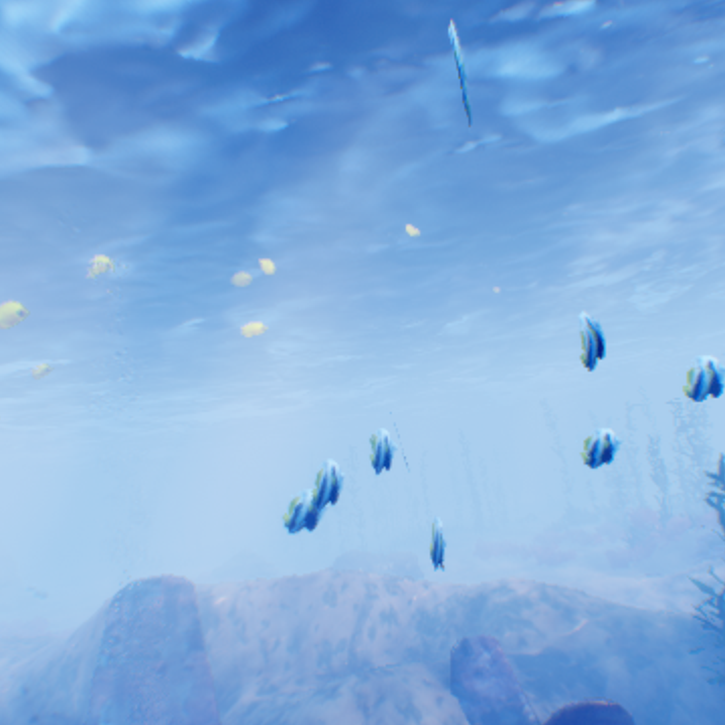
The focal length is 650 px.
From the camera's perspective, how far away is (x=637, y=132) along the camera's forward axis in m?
15.6

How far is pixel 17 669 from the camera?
17.7m

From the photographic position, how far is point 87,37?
34.5 feet

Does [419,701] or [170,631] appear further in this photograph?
[170,631]

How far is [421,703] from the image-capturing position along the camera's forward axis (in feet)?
32.7

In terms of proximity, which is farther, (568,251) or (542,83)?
(568,251)

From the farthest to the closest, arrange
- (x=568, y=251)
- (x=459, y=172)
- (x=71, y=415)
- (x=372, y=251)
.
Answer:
1. (x=71, y=415)
2. (x=568, y=251)
3. (x=372, y=251)
4. (x=459, y=172)

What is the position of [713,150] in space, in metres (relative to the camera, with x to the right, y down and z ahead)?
(9.55, -5.70, 17.16)

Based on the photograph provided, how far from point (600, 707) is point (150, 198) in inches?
556

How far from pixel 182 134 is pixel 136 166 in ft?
5.42

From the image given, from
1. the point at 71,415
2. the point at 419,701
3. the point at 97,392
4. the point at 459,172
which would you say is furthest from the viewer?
the point at 71,415

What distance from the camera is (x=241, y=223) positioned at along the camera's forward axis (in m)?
18.0

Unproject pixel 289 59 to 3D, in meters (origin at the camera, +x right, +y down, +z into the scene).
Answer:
(-1.19, -5.17, 11.53)

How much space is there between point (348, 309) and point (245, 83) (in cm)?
1680

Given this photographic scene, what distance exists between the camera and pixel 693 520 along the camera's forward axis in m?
26.4

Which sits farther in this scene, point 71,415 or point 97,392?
point 71,415

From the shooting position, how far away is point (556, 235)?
2236 centimetres

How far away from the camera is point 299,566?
44166 millimetres

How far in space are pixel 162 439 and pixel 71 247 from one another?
57105mm

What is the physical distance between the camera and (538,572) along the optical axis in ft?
88.9

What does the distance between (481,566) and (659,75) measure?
25056 millimetres

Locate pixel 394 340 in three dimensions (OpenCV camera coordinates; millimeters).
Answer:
(1954, -1168, 36455)

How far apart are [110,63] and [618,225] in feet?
56.0
